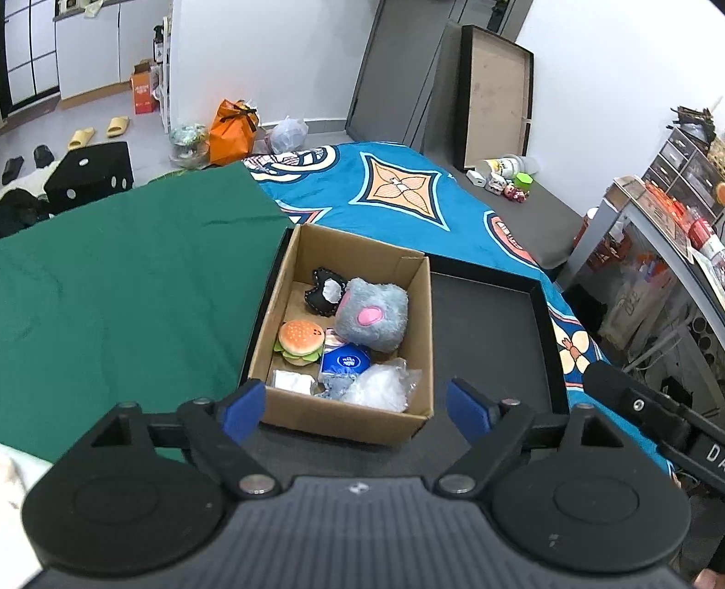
If I'm looking through this camera, how far away is point (541, 239), in cm? Return JSON. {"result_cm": 72.7}
Point (244, 153) or point (434, 175), which one's closer? Return JSON. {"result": "point (434, 175)"}
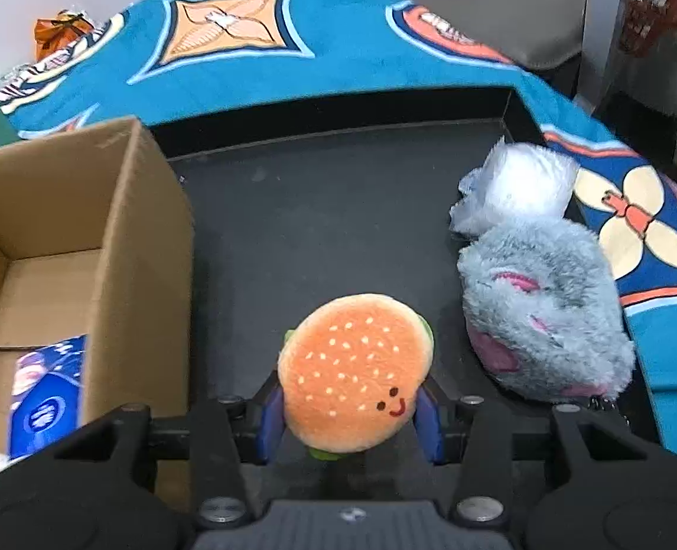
If I'm looking through this camera, how far away is point (260, 224), in cm? Return JSON. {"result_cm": 26.9}
Point (418, 396) or point (156, 297), which one's closer? Return JSON. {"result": "point (418, 396)"}
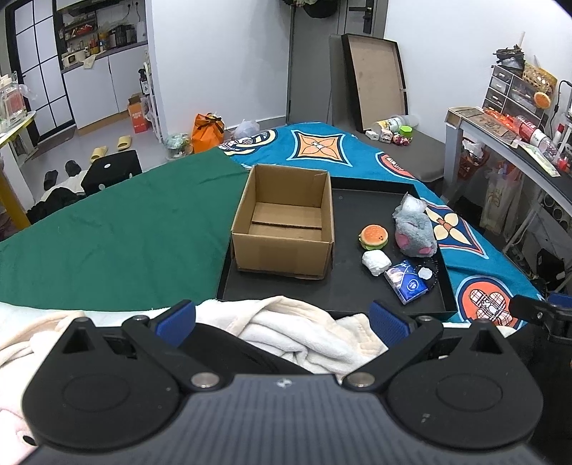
If I'm looking through this camera, how far away is point (357, 176), in cm? Return JSON. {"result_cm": 68.0}
Point (366, 41) or point (147, 247), which one's closer? Return JSON. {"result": "point (147, 247)"}
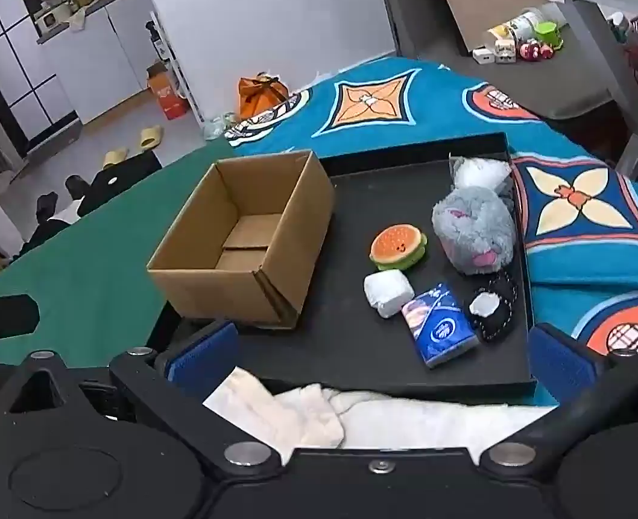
If I'm looking through this camera, how far away is point (76, 73), in cm? Return JSON. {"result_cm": 243.3}
Point (72, 305) or point (445, 277), which one's closer? Return JSON. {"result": "point (445, 277)"}
